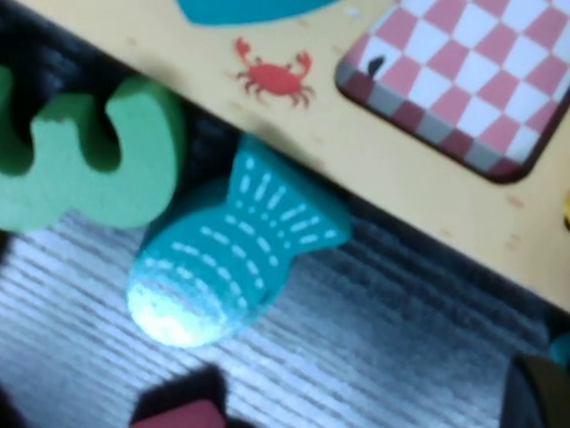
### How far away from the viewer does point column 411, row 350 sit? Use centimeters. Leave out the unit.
14.7

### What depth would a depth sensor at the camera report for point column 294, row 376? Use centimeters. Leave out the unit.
15.0

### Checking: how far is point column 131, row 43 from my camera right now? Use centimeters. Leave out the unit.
11.5

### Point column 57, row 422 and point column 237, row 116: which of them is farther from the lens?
point column 57, row 422

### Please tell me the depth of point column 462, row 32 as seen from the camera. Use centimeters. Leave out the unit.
11.6

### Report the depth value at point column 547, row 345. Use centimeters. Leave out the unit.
14.5

